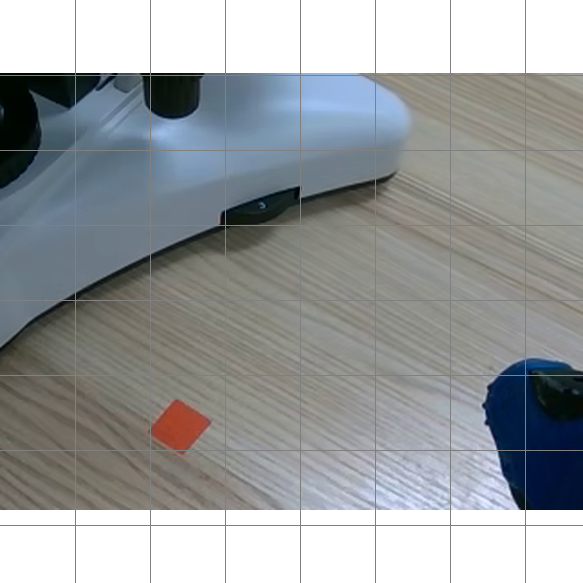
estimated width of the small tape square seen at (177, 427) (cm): 2
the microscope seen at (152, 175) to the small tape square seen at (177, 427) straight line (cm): 11
